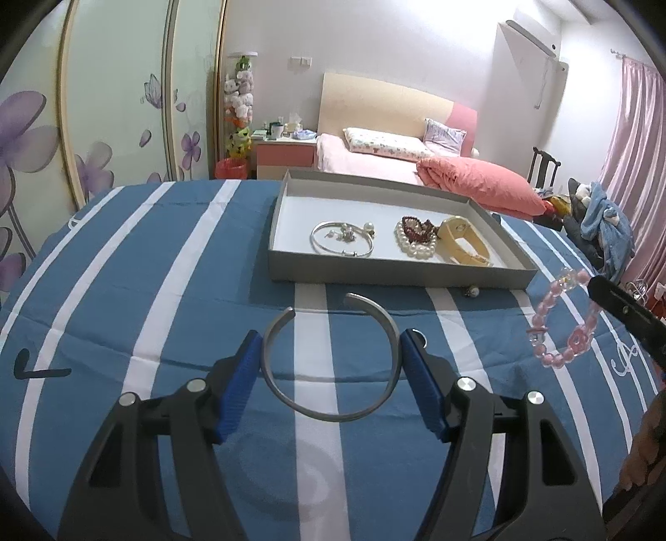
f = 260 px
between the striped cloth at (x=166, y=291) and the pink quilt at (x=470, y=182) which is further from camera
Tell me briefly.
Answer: Farther: the pink quilt
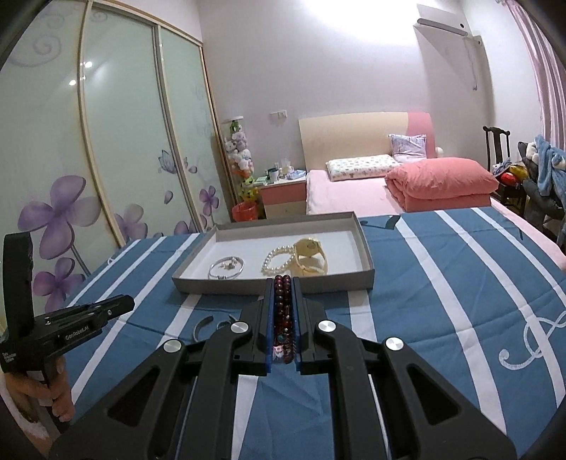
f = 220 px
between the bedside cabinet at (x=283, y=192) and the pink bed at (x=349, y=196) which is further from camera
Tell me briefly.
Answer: Farther: the bedside cabinet
